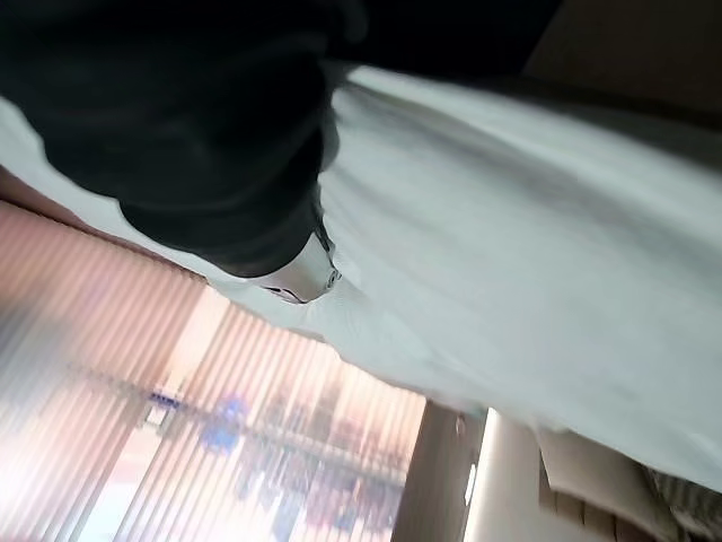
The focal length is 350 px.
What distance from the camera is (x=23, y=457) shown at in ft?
4.424

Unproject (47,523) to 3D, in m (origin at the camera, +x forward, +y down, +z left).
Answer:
(1.300, 0.870, 1.096)

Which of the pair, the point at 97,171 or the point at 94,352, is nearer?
the point at 97,171

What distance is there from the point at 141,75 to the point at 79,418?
1.788 metres

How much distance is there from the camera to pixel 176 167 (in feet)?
0.295

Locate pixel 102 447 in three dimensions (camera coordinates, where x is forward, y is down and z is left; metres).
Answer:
(1.412, 0.632, 0.958)

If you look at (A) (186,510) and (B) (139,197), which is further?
(A) (186,510)

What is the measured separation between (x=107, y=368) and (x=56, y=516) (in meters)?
0.551

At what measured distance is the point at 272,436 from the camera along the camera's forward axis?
153.9 cm

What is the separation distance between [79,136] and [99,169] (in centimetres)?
1.0

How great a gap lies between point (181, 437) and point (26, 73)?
5.435 ft

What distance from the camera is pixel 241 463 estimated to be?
58.46 inches

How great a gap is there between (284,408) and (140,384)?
61.4cm

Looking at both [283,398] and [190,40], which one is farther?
[283,398]

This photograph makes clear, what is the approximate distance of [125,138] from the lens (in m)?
0.085

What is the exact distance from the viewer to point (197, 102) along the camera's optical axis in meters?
0.079

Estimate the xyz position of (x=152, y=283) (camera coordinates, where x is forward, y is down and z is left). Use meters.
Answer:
(1.637, -0.018, 0.877)

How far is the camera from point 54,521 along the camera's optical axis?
1.307m

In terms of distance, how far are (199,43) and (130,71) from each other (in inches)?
0.59

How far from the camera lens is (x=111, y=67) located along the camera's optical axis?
70mm

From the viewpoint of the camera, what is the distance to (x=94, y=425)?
1.431 metres
